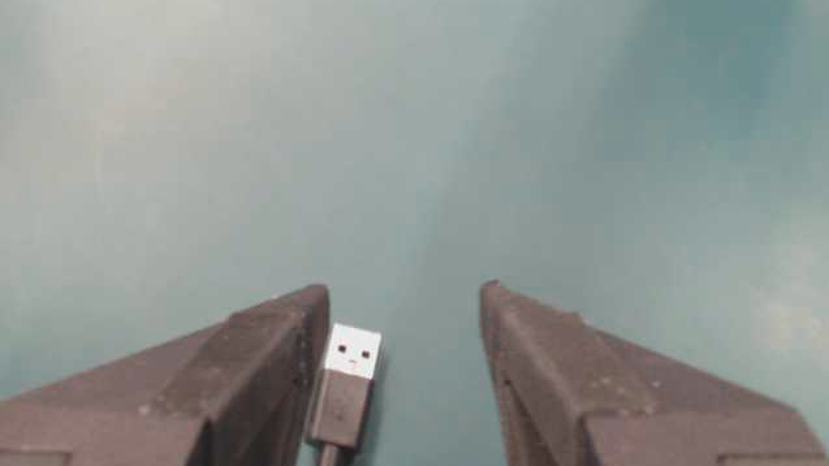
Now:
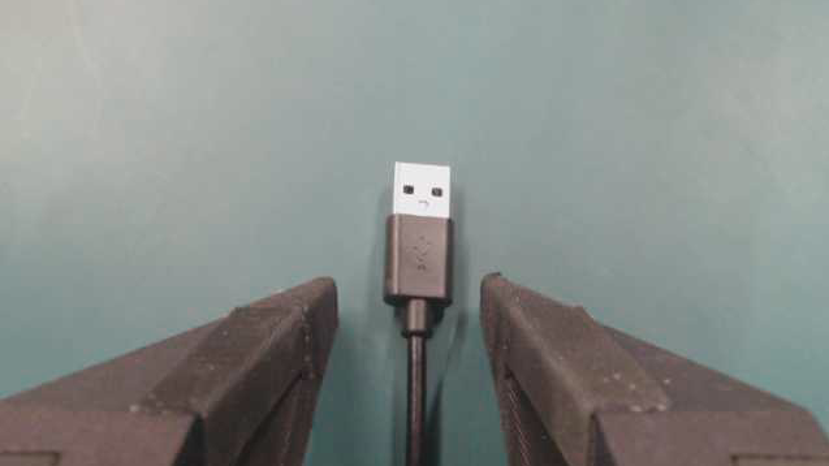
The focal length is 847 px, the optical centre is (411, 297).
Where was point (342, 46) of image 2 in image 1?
[314, 221]
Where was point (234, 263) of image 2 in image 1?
hidden
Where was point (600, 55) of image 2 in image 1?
[519, 274]
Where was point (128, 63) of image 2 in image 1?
[132, 196]
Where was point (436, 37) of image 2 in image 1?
[391, 230]
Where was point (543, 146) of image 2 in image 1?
[457, 340]
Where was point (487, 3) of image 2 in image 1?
[438, 212]
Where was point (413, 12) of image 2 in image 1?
[377, 206]
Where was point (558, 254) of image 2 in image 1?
[451, 433]
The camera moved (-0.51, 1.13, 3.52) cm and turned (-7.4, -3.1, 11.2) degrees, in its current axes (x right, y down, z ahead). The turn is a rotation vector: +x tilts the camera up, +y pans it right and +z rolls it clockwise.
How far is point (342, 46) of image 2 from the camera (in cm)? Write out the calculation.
Same point in image 1: (314, 221)
Lens distortion: small
With the camera's turn undone = (314, 221) rotated by (7.4, 3.1, -11.2) degrees = (335, 126)
Disparity in y = 126 - 46 = 80 px
Pixels from centre = 126 - 297 = -171 px
Depth = (focal length * move down - pixels from centre * move ahead) / disparity = (847 * 1.13 - (-171) * 3.52) / 80 = (957.11 - (-601.92)) / 80 = 1559.03 / 80 = 19.5 cm
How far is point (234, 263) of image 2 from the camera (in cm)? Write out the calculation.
Same point in image 1: hidden, so can't triangulate
Estimated depth ≈ 17.5 cm
